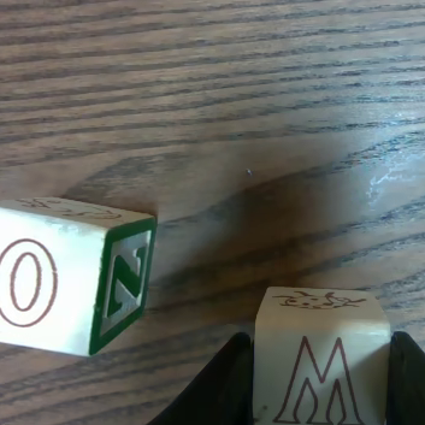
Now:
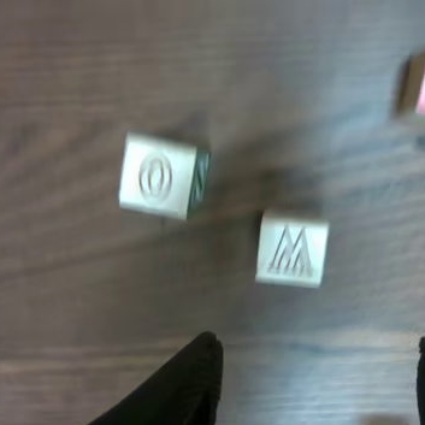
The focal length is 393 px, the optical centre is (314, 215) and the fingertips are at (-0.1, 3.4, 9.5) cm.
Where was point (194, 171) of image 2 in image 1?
[104, 269]
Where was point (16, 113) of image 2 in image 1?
out of view
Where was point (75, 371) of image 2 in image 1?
out of view
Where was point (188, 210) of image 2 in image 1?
[95, 337]
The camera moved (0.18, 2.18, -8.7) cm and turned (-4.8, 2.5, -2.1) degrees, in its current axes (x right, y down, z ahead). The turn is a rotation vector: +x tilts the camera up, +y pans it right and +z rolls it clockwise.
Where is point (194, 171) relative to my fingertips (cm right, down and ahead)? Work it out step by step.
In image 1: (104, 269)
Lens distortion: small
Corrected for the turn = (104, 269) rotated by (4.8, -2.5, 2.1) degrees = (82, 229)
Shift in x = 82 - 194 = -112 px
Pixels from centre = 82 - 314 = -232 px
Depth = (focal length * move right - pixels from centre * move ahead) / shift = (393 * 0.18 - (-232) * (-8.7)) / (-112) = (70.74 - 2018.4) / (-112) = -1947.66 / (-112) = 17.4 cm
Right of the camera = (x - centre x) * depth / focal length = (194 - 314) * 17.4 / 393 = -5.3 cm
Down from the camera = (y - centre y) * depth / focal length = (171 - 215) * 17.4 / 393 = -1.9 cm
Offset = (right, down, depth) - fingertips = (-5.3, -1.9, 17.4) - (-0.1, 3.4, 9.5) = (-5.2, -5.3, 7.9) cm
If I closed now, would that point be between the fingertips? no
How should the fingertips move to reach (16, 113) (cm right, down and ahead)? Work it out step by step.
In image 1: out of view, so can't triangulate
Depth by eye: about 19.1 cm
Right of the camera: about -14.7 cm
Down from the camera: about -5.0 cm
Offset = (right, down, depth) - fingertips = (-14.7, -5.0, 19.1) - (-0.1, 3.4, 9.5) = (-14.6, -8.4, 9.6) cm
If I closed now, would that point be between the fingertips? no
